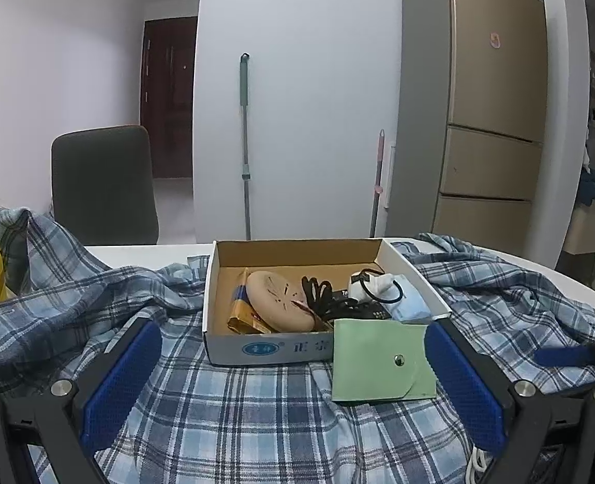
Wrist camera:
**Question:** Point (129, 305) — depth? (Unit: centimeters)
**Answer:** I'd estimate 28.2 centimeters.

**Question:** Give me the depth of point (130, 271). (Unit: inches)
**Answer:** The depth is 12.5 inches.

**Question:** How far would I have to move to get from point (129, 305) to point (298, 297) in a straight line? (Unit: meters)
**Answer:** It's about 0.175 meters.

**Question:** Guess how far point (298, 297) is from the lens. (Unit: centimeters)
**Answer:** Somewhere near 32.8 centimeters.

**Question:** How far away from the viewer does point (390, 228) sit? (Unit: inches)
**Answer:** 60.8 inches or so.

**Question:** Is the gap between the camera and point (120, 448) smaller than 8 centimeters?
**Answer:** No

